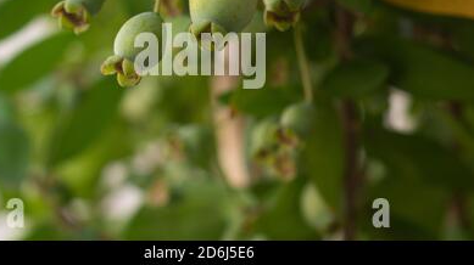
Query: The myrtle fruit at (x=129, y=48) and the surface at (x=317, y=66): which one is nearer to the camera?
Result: The myrtle fruit at (x=129, y=48)
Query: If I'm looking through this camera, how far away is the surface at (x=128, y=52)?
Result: Approximately 7.5 inches
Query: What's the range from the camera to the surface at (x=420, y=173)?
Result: Approximately 11.0 inches
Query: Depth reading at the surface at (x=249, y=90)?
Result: Approximately 9.7 inches
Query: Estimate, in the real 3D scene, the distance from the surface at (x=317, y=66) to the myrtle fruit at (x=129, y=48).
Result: Approximately 3.6 inches
